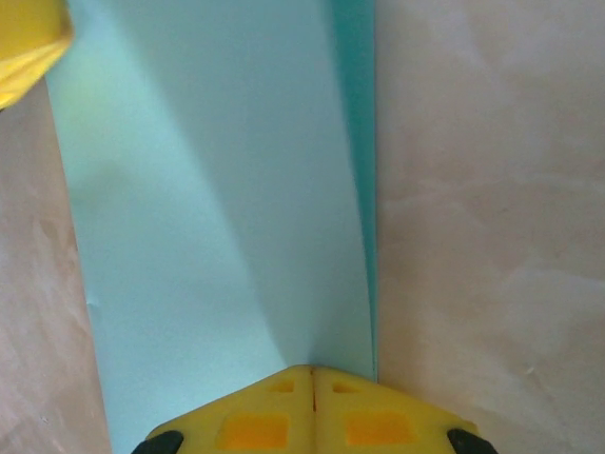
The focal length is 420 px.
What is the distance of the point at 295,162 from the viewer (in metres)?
0.072

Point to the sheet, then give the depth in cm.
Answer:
(209, 204), 8.7 cm

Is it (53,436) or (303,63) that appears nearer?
(303,63)

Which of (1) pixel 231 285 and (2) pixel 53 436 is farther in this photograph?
(2) pixel 53 436

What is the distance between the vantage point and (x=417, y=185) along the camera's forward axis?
0.204ft

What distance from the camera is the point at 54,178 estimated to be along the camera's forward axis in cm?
11.9

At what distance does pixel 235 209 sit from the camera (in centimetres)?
8.3

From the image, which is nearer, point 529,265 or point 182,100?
point 529,265

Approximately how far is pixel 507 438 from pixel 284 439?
0.118ft

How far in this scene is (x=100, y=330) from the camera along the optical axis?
0.128 m

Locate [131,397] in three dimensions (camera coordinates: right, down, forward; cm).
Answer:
(-5.3, 5.3, 12.9)

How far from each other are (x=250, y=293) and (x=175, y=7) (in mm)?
57

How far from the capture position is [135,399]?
12.8 centimetres

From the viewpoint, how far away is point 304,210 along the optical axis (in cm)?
7.4

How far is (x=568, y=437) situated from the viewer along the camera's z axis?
0.195ft

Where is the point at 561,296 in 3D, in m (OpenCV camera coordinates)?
(0.035, 0.010, 0.055)

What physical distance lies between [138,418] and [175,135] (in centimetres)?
9.4

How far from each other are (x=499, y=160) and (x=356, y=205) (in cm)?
2.3
